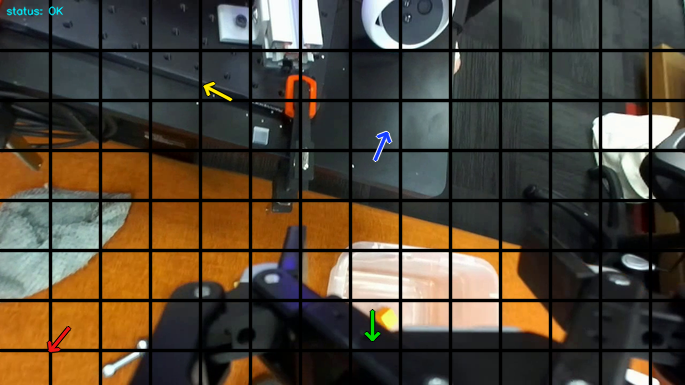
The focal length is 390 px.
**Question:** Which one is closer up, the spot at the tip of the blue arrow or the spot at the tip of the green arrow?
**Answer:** The spot at the tip of the green arrow

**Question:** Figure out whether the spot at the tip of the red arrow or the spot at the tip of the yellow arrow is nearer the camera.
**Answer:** The spot at the tip of the yellow arrow

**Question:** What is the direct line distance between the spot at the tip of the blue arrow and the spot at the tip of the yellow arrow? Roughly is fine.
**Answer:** Approx. 7 inches

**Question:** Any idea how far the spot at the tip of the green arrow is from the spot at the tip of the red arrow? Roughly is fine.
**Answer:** Approx. 24 inches

